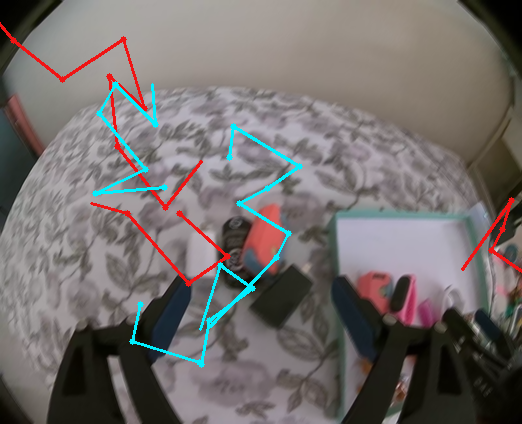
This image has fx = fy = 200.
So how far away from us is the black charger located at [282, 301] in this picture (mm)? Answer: approx. 148 millimetres
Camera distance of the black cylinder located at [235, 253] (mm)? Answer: approx. 178 millimetres
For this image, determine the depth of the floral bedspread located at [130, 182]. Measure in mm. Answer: approx. 239 millimetres
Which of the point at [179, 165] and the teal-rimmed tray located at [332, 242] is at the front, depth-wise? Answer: the teal-rimmed tray located at [332, 242]
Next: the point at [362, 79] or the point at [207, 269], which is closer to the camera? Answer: the point at [207, 269]
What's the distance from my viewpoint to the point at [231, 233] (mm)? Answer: approx. 194 millimetres
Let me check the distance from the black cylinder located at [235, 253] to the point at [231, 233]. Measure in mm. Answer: approx. 24 millimetres
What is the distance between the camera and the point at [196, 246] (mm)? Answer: approx. 165 millimetres
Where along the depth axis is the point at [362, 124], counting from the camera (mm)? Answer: approx. 322 millimetres
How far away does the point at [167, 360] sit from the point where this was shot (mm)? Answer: approx. 151 millimetres
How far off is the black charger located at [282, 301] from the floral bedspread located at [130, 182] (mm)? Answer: approx. 253 millimetres
